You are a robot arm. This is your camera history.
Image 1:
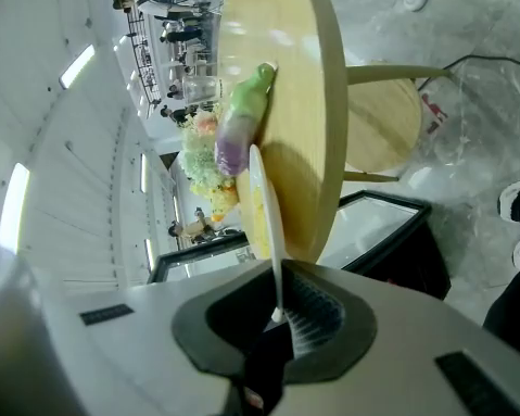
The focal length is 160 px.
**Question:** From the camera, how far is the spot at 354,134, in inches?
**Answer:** 17.4

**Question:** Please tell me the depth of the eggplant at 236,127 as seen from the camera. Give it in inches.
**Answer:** 5.4

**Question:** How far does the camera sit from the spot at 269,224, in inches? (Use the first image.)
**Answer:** 4.2

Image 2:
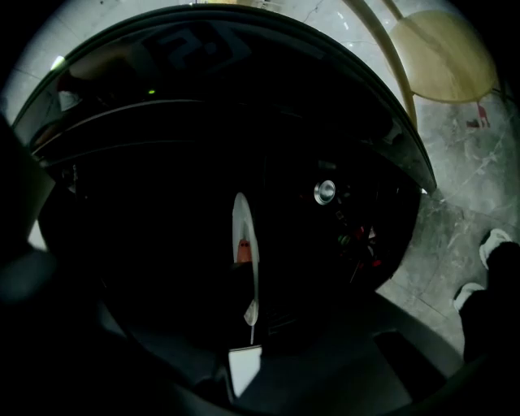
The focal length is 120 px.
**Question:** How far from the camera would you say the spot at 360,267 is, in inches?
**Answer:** 12.0

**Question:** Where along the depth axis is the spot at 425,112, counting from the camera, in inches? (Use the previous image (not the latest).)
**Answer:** 14.3

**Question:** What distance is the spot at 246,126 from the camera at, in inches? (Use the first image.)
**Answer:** 5.3

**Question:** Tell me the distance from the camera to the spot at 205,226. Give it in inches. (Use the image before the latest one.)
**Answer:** 110.3

